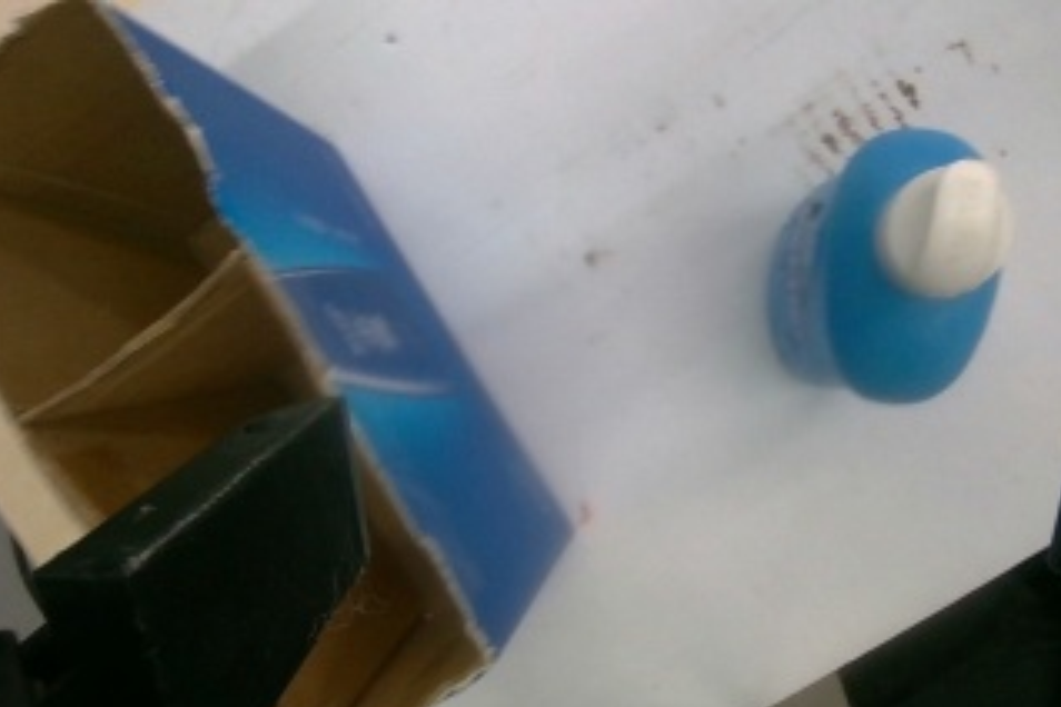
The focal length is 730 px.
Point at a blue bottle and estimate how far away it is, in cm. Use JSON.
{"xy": [895, 235], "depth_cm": 18.8}
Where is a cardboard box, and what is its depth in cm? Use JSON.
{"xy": [131, 311], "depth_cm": 31.5}
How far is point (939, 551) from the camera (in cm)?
38.1
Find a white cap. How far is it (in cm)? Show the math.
Location: (945, 225)
Edges: (923, 173), (966, 292)
Size in the image = sqrt((966 - 923)^2 + (292 - 173)^2) = 127 px
Real size: about 3.3 cm
Distance = focal length * real size / size in the image = 730 * 3.3 / 127 = 19.0 cm
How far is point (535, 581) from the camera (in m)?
0.30
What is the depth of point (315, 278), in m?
0.26
